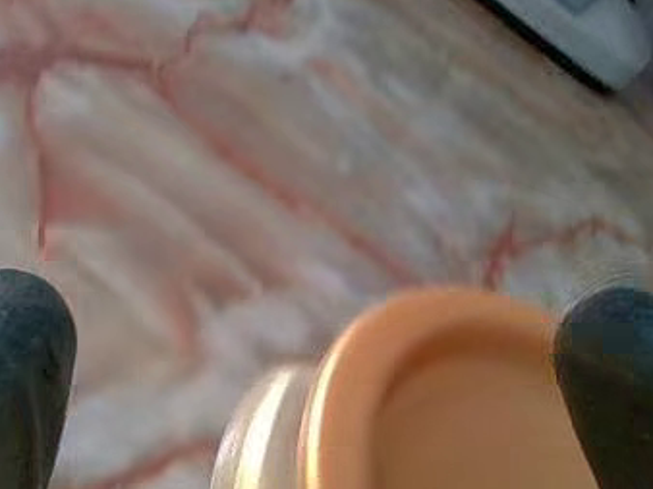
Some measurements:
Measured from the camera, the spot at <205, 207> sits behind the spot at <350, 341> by 0.115 m.
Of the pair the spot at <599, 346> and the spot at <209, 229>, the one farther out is the spot at <209, 229>.
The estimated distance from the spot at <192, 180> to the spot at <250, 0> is 0.170 m.
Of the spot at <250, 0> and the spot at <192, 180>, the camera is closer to the spot at <192, 180>.
